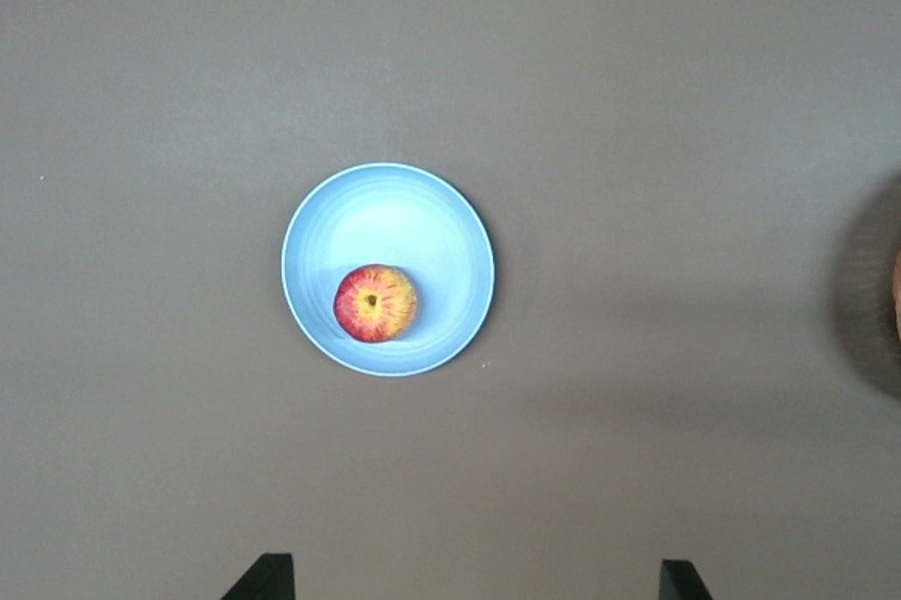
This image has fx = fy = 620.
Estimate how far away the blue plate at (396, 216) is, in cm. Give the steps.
Physical size ~ 19.8 cm
Edge pixels: (388, 164), (388, 375)
Size in pixels = 375 - 164 = 211 px
Distance = focal length * physical size / size in pixels = 620 * 19.8 / 211 = 58.2 cm
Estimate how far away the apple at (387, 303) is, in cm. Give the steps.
Physical size ~ 7.1 cm
Edge pixels: (335, 303), (416, 303)
Size in pixels = 416 - 335 = 81 px
Distance = focal length * physical size / size in pixels = 620 * 7.1 / 81 = 54.3 cm
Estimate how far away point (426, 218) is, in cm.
58.7
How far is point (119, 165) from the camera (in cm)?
57.9
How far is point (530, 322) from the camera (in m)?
0.616
